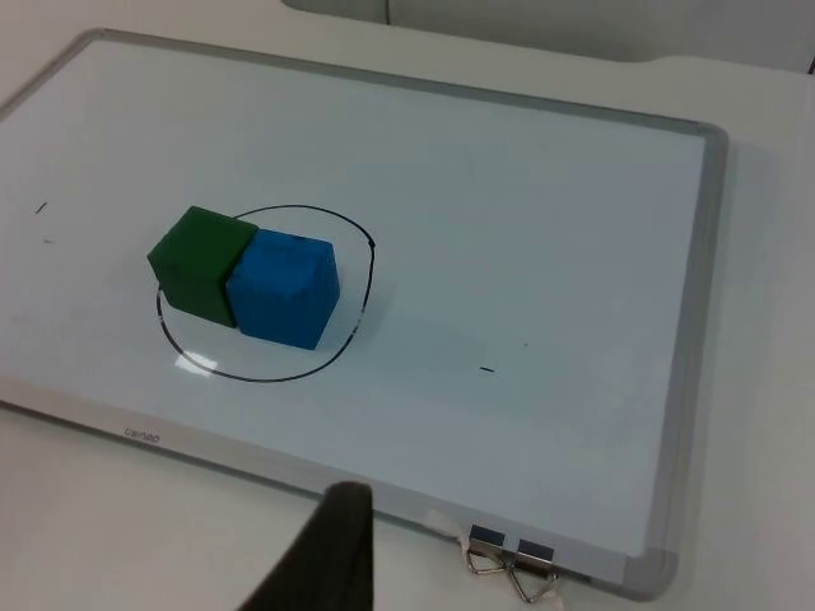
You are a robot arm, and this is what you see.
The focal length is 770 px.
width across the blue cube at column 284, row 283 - 7.1 cm
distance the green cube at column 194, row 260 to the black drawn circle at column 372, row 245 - 13.1 cm
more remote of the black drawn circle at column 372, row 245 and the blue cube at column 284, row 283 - the black drawn circle
